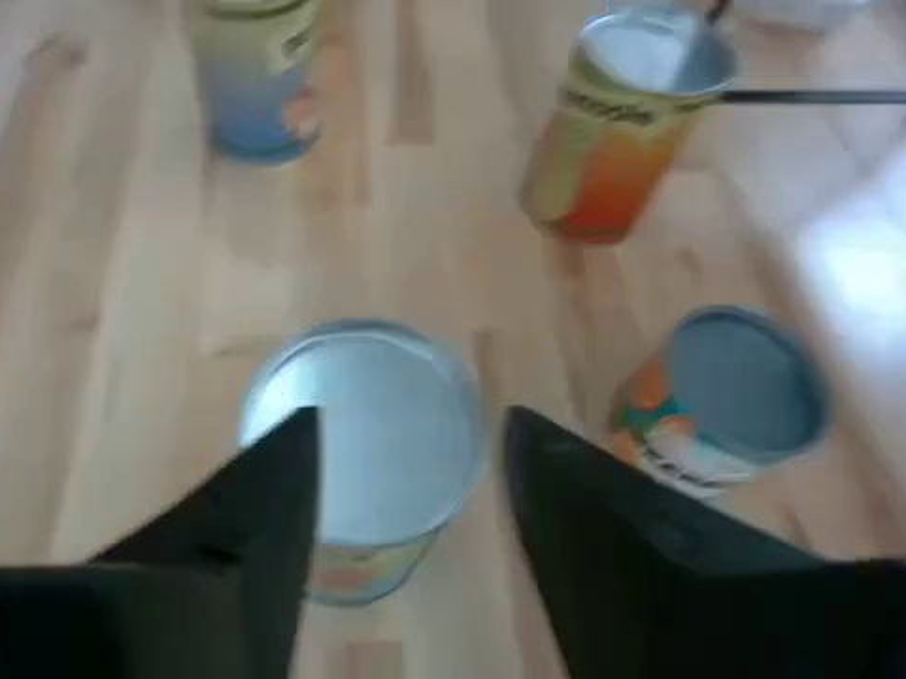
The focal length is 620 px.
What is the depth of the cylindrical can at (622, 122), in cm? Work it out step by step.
Physical size ~ 6.0 cm
Edges: (563, 83), (673, 156)
Apparent size = sqrt((673 - 563)**2 + (156 - 83)**2) = 132 px
Depth = focal length * physical size / apparent size = 620 * 6.0 / 132 = 28.2 cm
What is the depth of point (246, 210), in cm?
33.0
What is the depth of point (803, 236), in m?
0.347
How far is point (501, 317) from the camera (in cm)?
30.4
